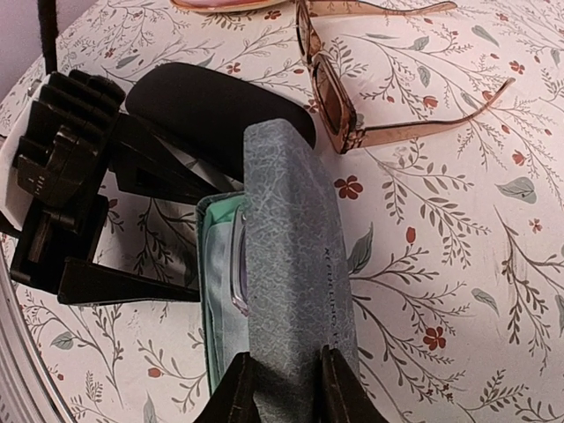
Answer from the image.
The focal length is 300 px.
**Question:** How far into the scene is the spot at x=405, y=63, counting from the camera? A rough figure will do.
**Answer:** The estimated depth of the spot at x=405, y=63 from the camera is 8 inches.

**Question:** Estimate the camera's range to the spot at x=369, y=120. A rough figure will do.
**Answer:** The estimated depth of the spot at x=369, y=120 from the camera is 8 inches.

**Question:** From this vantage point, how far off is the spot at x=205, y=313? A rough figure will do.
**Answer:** The spot at x=205, y=313 is at a depth of 6 inches.

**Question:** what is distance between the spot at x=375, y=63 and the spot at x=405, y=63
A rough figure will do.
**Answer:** Measured in 3D, the distance from the spot at x=375, y=63 to the spot at x=405, y=63 is 1 inch.

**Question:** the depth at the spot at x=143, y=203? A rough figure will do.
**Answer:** In camera coordinates, the spot at x=143, y=203 has a depth of 8 inches.

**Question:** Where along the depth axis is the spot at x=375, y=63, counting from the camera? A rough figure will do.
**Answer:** The z-distance from the camera to the spot at x=375, y=63 is 8 inches.

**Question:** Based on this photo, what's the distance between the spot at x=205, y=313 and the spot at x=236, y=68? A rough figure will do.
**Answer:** Going straight from the spot at x=205, y=313 to the spot at x=236, y=68 covers 8 inches.

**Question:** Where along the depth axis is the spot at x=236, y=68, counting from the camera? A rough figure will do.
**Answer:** Along the camera's viewing axis, the spot at x=236, y=68 is 9 inches out.

